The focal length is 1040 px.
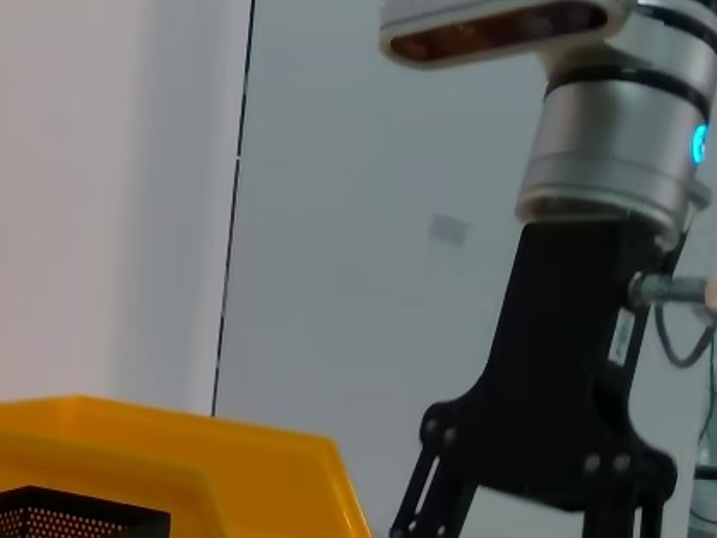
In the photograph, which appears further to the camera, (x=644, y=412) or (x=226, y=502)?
(x=644, y=412)

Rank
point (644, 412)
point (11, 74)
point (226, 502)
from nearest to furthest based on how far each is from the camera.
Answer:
1. point (226, 502)
2. point (11, 74)
3. point (644, 412)

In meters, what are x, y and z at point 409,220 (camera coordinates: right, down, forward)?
(0.042, -0.040, 0.858)

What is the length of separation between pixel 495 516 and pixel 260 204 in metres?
0.324

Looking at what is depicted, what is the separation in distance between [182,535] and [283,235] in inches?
18.33

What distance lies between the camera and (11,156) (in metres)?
0.668

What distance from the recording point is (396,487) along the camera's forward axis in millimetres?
853

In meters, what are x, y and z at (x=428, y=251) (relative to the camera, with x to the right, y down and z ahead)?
(0.057, -0.014, 0.853)

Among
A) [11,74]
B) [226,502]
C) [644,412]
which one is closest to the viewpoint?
[226,502]

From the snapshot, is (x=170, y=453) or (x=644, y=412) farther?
(x=644, y=412)

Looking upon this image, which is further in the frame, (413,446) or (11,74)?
(413,446)

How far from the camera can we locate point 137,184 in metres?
0.793

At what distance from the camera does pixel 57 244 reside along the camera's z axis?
28.15 inches

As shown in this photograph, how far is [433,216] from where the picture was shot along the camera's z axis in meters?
0.852

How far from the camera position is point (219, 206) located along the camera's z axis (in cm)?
89.7

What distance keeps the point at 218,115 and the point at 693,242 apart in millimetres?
391

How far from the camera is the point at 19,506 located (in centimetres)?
41.8

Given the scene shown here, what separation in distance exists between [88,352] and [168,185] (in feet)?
0.508

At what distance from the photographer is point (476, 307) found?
2.755 feet

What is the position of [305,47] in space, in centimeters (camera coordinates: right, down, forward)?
(-4.5, -18.7, 89.1)

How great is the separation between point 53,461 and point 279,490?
0.138 meters

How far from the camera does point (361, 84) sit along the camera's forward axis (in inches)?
34.44

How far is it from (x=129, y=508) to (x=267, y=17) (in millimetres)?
585
